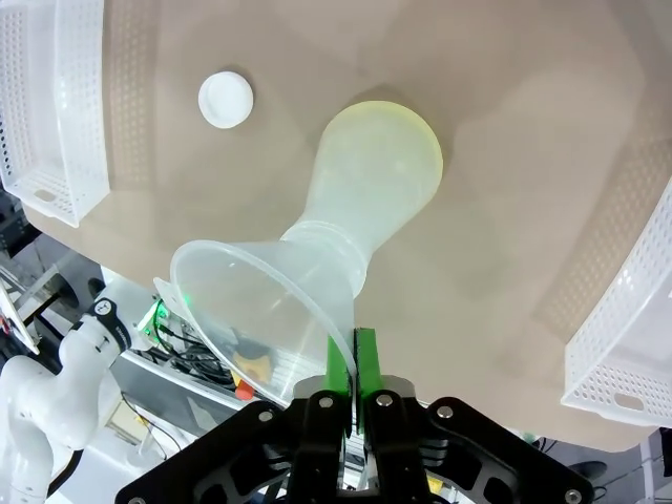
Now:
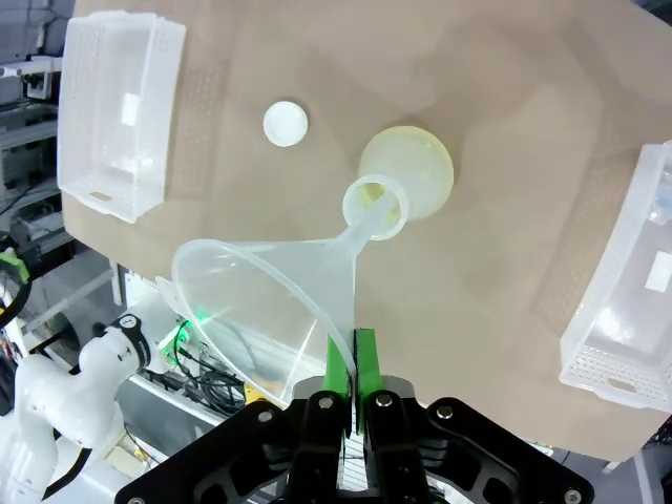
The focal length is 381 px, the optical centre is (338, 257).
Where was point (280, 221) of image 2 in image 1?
[236, 212]
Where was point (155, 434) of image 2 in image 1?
[151, 403]
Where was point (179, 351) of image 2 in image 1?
[159, 328]
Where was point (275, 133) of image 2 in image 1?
[215, 111]
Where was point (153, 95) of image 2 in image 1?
[74, 81]
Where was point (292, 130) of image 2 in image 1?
[234, 107]
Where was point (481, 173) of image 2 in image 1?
[481, 159]
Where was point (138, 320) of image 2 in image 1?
[112, 304]
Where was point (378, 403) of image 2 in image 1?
on the gripper
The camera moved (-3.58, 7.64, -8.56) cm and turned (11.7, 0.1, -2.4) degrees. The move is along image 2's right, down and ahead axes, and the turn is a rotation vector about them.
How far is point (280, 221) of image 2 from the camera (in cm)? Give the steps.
In image 1: (236, 212)
Lens distortion: small
With the camera's turn undone = (236, 212) rotated by (-11.7, -0.1, 2.4) degrees = (236, 286)
Shift in y = 286 - 221 = 65 px
Pixels from centre = 286 - 257 = 29 px
Depth = (focal length · move down - pixels from centre · move ahead) / shift = (381 · 7.64 - 29 · (-8.56)) / 65 = (2910.84 - (-248.24)) / 65 = 3159.08 / 65 = 48.6 cm
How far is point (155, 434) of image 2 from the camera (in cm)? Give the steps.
In image 1: (151, 403)
Lens distortion: too large to triangulate
Depth ≈ 100.0 cm
